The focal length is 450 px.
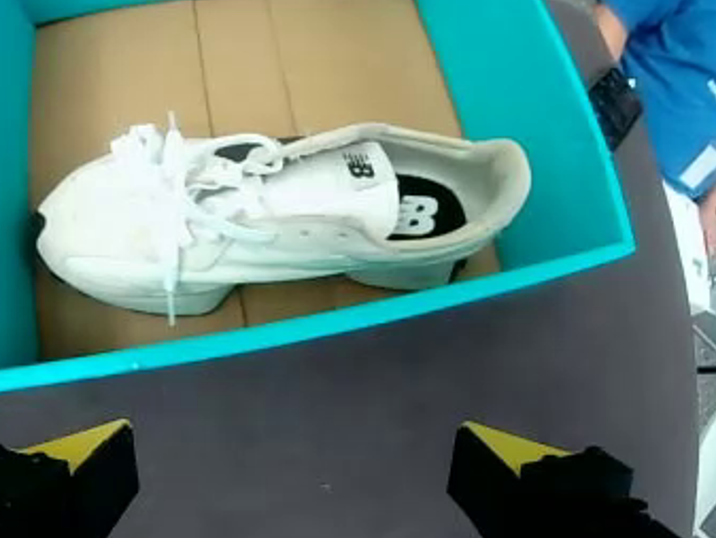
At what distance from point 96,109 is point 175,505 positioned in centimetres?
29.4

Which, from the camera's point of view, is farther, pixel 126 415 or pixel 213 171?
pixel 126 415

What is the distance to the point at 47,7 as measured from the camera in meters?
0.25

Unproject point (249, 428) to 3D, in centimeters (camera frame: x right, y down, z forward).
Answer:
(-7.1, 10.8, 28.3)

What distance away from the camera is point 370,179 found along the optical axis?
0.23m

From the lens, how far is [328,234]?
20.1 cm

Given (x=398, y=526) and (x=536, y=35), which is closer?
(x=536, y=35)

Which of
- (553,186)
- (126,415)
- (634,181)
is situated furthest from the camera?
(634,181)

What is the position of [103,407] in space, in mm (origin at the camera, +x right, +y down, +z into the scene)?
(-168, 94, 254)

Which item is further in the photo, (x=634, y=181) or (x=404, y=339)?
(x=634, y=181)

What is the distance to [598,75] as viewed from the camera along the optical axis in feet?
1.54

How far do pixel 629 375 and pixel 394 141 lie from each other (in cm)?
35.6

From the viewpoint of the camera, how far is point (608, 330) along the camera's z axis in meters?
0.40

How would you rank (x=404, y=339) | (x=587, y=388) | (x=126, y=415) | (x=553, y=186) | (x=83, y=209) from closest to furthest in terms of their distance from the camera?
(x=83, y=209) → (x=126, y=415) → (x=553, y=186) → (x=404, y=339) → (x=587, y=388)

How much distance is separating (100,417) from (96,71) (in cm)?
26.1

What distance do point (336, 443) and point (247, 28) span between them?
33.2 centimetres

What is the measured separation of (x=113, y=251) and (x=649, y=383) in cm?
51.4

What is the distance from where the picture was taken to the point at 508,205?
0.23m

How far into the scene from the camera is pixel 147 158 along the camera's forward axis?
0.699ft

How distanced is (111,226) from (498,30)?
29.9cm

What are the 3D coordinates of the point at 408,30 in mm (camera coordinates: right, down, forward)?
(53, -219, 373)

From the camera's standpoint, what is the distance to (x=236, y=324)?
289 millimetres

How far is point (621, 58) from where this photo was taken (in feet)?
2.16
